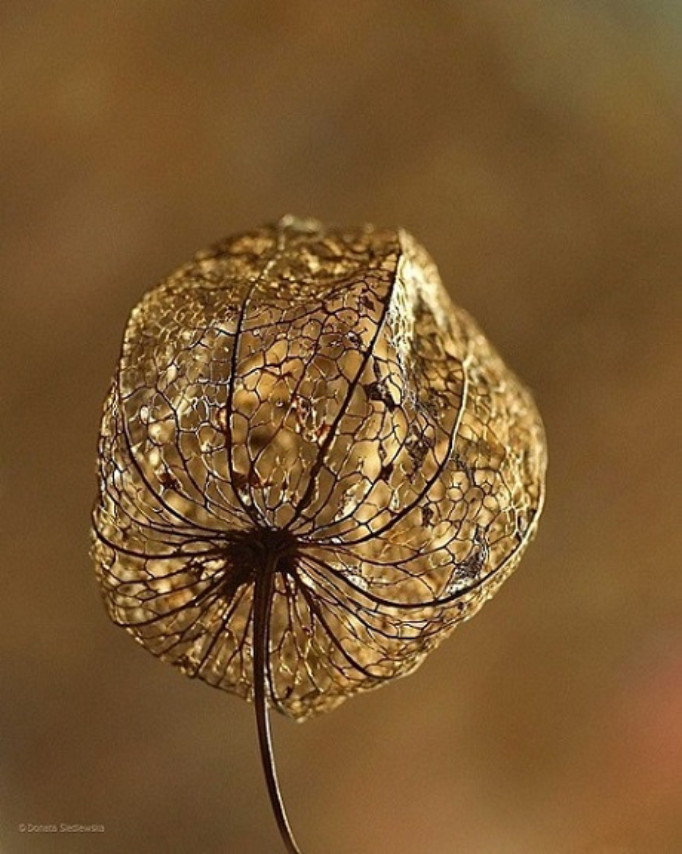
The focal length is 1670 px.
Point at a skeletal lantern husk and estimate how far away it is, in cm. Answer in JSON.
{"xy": [312, 466], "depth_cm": 13.3}
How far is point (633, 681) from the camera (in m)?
0.197
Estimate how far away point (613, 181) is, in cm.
19.7
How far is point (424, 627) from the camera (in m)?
0.136
